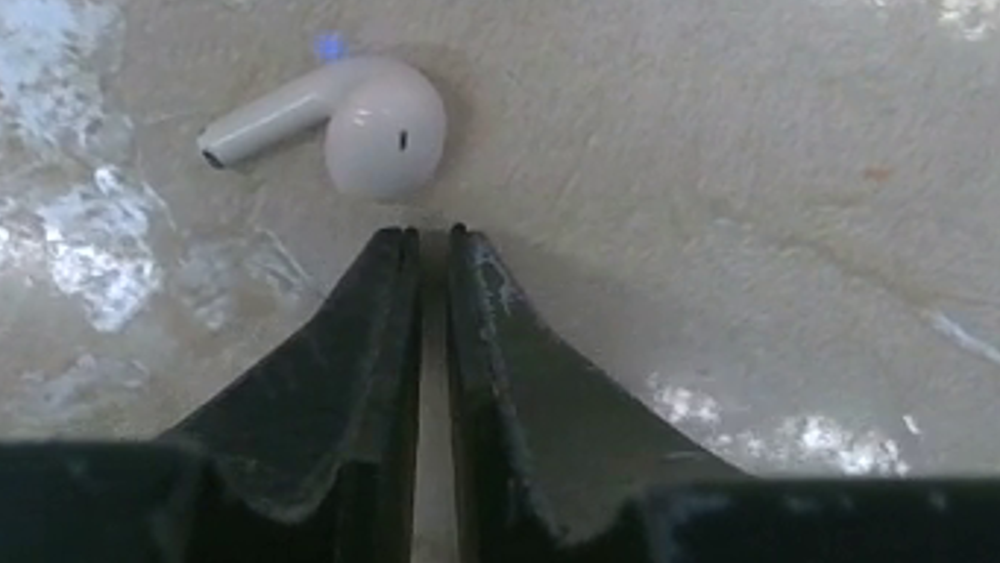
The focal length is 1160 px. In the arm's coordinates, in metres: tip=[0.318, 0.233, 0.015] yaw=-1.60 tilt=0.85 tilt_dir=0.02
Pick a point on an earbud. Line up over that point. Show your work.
Earbud: pixel (382, 112)
Spot straight below the gripper: (433, 252)
Offset right in the image ≈ -0.007 m
Offset up in the image ≈ 0.019 m
Image right, in the arm's axes = (cos(yaw), sin(yaw)) = (cos(-1.60), sin(-1.60)) = (-0.029, -1.000)
Image up, in the arm's axes = (-sin(yaw), cos(yaw)) = (1.000, -0.029)
Move = offset right × image right + offset up × image up = -0.007 × (-0.029, -1.000) + 0.019 × (1.000, -0.029) = (0.019, 0.006) m
New position = tip + move = (0.318, 0.233) + (0.019, 0.006) = (0.337, 0.239) m
Distance to move = √(0.019² + 0.006²) = 0.01992 m
Lined up before the move (within 0.02 m)? 0.01992 < 0.02, so yes
